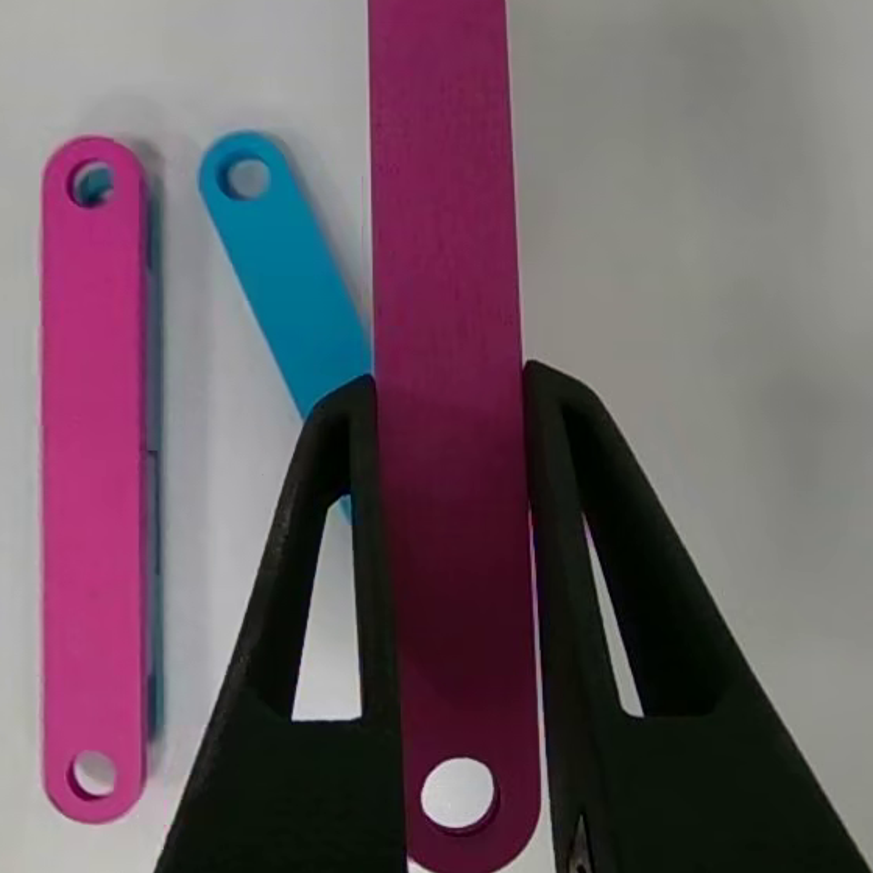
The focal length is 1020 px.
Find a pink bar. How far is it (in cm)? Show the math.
Pixel: (446, 268)
Edge pixels: (375, 380), (521, 372)
Size in pixels = sqrt((521 - 375)^2 + (380 - 372)^2) = 146 px
Physical size: about 1.8 cm
Depth = focal length * physical size / size in pixels = 1020 * 1.8 / 146 = 12.6 cm
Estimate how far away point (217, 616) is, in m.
0.20
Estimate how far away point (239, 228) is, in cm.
19.3
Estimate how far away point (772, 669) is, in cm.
18.9
